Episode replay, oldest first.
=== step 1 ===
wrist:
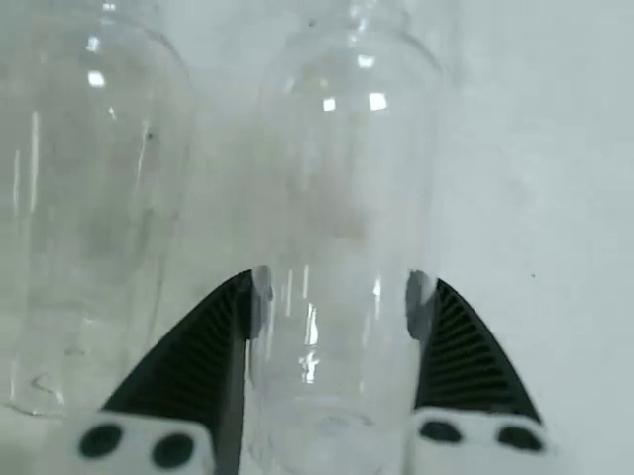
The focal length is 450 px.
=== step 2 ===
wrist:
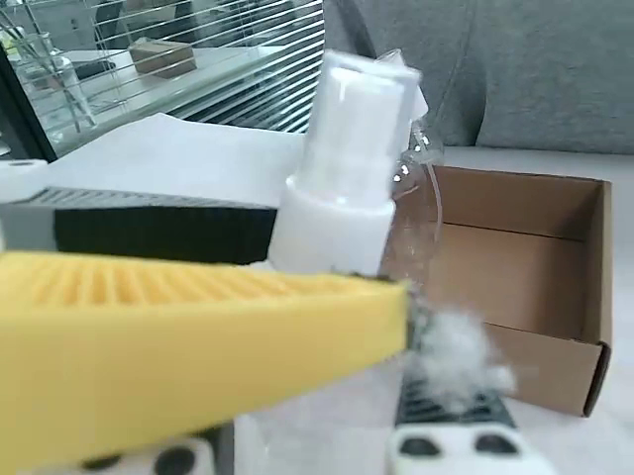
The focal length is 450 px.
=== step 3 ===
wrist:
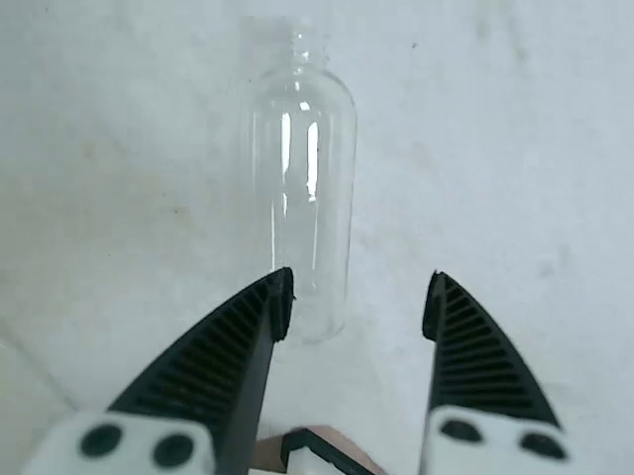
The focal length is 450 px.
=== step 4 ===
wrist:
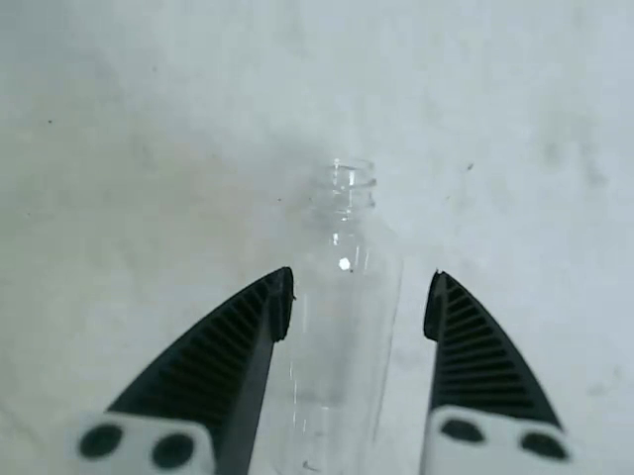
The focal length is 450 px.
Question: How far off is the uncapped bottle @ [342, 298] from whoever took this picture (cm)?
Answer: 17.2cm

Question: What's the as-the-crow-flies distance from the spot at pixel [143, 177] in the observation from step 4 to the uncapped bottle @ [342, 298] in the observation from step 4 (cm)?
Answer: 8.5cm

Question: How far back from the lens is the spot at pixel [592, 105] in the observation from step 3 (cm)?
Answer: 18.2cm

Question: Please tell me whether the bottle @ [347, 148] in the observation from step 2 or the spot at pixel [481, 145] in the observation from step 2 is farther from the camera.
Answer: The spot at pixel [481, 145] in the observation from step 2

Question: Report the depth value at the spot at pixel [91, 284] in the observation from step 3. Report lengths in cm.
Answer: 20.6cm

